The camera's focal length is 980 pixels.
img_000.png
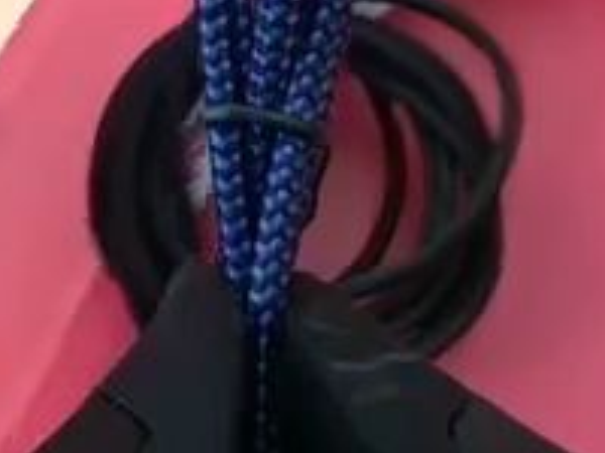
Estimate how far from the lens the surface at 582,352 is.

0.224 meters

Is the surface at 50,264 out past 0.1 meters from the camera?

Yep

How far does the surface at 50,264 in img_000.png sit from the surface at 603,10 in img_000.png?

0.155 meters

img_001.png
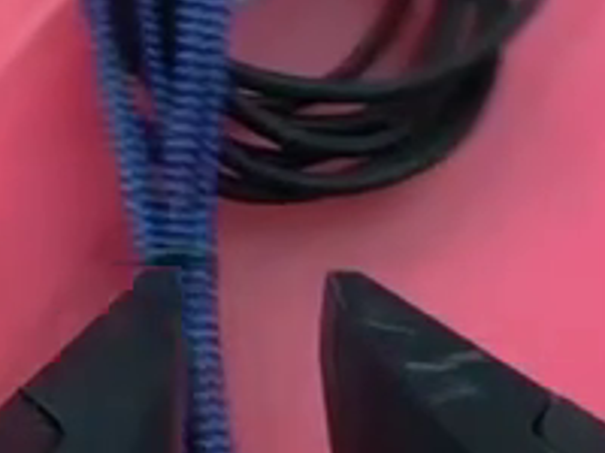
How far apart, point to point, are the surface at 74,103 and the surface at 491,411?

0.146 meters

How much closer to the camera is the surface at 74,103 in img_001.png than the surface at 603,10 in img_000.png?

0.058 meters

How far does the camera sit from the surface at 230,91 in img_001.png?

0.181 meters

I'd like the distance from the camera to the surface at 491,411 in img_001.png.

0.075 meters

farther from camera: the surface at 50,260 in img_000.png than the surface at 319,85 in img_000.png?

Yep

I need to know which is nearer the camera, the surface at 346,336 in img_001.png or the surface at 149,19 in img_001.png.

The surface at 346,336 in img_001.png

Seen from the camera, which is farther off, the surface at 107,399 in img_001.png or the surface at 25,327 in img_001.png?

The surface at 25,327 in img_001.png

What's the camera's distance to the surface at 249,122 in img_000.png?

0.104 meters

